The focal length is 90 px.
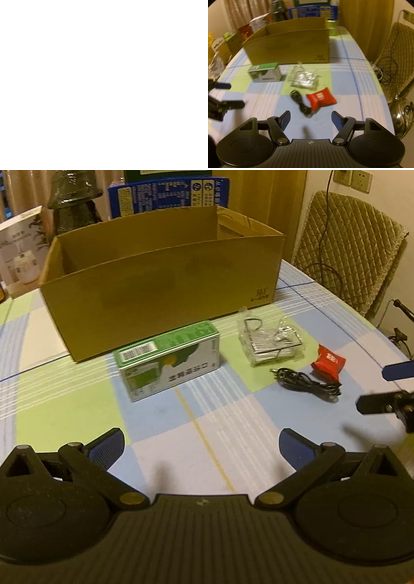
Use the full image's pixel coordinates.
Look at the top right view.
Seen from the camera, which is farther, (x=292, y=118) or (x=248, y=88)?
(x=248, y=88)

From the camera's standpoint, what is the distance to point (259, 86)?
30.2 centimetres

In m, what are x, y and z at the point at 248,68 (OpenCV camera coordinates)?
(-0.298, -0.102, 0.384)

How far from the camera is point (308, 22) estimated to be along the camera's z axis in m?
0.386

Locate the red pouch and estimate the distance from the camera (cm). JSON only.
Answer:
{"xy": [321, 99], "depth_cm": 22.2}

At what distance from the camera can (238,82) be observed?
32.9 cm

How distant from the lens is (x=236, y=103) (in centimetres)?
14.9

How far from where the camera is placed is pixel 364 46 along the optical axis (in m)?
0.729

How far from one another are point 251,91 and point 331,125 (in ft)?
0.907

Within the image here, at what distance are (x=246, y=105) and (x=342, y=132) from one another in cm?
29.4

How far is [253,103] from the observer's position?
0.257m

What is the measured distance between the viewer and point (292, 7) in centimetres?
40.3

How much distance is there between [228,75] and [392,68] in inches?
43.19

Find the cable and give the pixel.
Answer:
(301, 102)

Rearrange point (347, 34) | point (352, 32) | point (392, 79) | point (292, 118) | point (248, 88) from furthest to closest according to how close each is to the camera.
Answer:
point (352, 32)
point (392, 79)
point (347, 34)
point (248, 88)
point (292, 118)

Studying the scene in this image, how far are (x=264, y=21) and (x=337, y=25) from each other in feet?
1.762

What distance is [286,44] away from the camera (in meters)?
0.284

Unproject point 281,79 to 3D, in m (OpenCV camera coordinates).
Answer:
(-0.096, -0.035, 0.310)

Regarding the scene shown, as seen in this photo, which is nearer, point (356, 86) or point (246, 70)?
point (356, 86)
